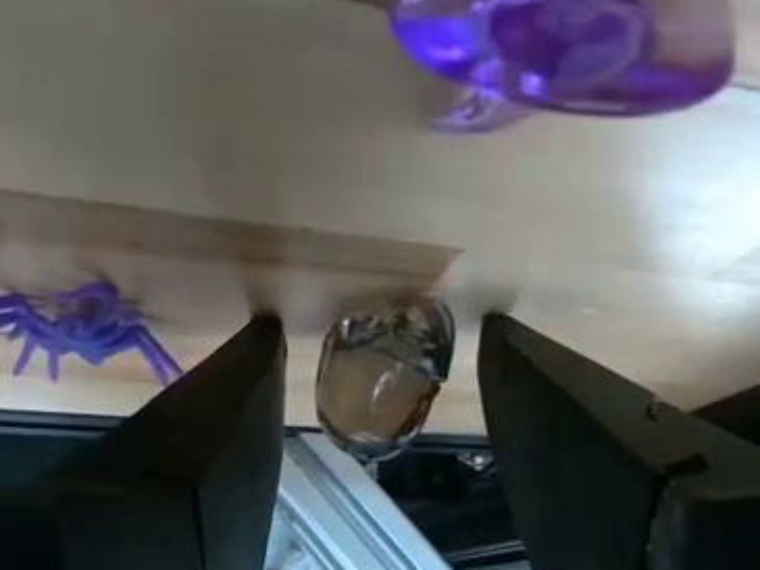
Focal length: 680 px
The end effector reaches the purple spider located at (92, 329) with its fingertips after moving 46 mm left, 6 mm up and 7 mm back.
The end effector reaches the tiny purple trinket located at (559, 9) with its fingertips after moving 6 mm right, 53 mm up and 44 mm back.
